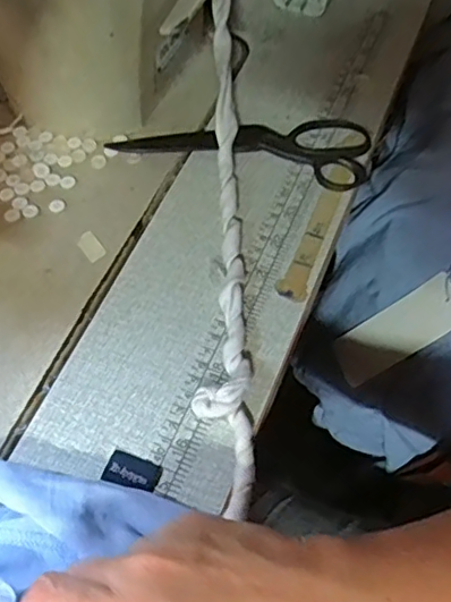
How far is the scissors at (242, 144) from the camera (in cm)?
43.1
